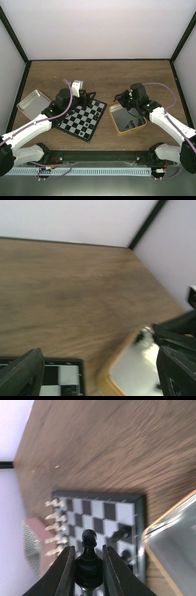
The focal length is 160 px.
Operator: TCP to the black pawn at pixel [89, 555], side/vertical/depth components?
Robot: right: 0.000 m, up: 0.002 m, back: 0.002 m
